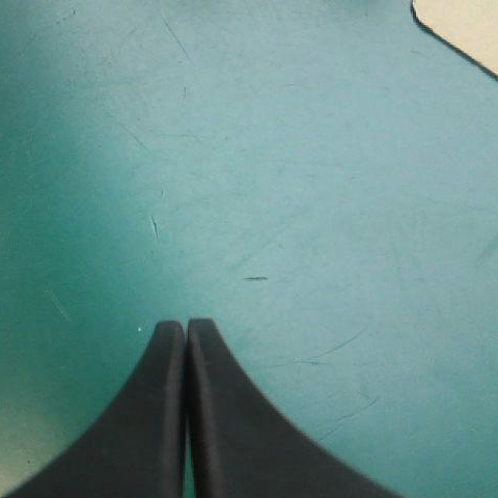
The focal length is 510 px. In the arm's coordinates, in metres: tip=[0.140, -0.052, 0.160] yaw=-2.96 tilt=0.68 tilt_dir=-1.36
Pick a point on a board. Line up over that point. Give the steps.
Board: pixel (476, 31)
Going straight down, the gripper lands at: (193, 371)
Offset right in the image ≈ 0.141 m
Offset up in the image ≈ 0.152 m
Image right, in the arm's axes = (cos(yaw), sin(yaw)) = (cos(-2.96), sin(-2.96)) = (-0.984, -0.181)
Image up, in the arm's axes = (-sin(yaw), cos(yaw)) = (0.181, -0.984)
Move = offset right · image right + offset up · image up = 0.141 · (-0.984, -0.181) + 0.152 · (0.181, -0.984) = (-0.111, -0.175) m
New position = tip + move = (0.140, -0.052) + (-0.111, -0.175) = (0.029, -0.227) m
Length of the move = √((-0.111)² + (-0.175)²) = 0.207 m
Lined up already (within 0.02 m)? 0.207 ≥ 0.02, so no
